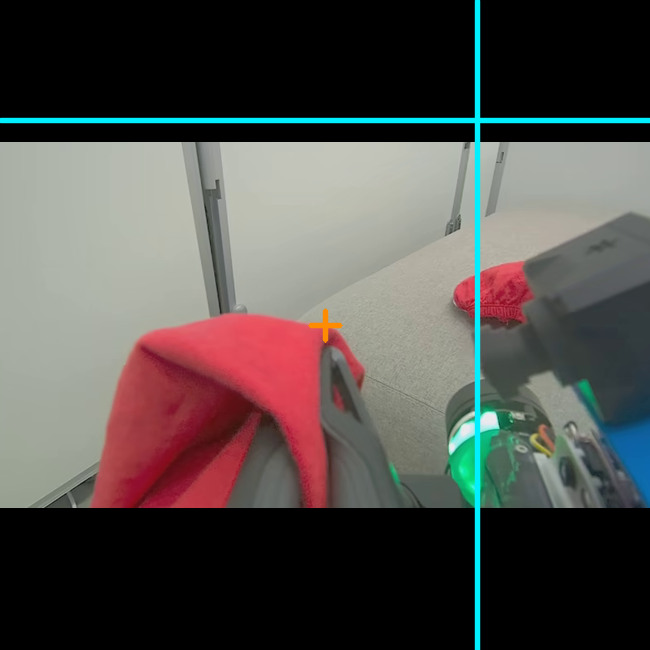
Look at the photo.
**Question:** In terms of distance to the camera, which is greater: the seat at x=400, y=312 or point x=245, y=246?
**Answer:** point x=245, y=246

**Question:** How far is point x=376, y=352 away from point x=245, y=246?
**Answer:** 0.439 metres

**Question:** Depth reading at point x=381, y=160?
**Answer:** 1.108 metres

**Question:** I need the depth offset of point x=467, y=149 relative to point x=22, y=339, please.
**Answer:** 0.878 metres

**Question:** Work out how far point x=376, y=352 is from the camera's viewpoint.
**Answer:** 0.526 metres

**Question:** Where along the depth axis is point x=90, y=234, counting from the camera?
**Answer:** 0.592 metres

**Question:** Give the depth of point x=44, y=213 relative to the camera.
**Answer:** 0.537 metres

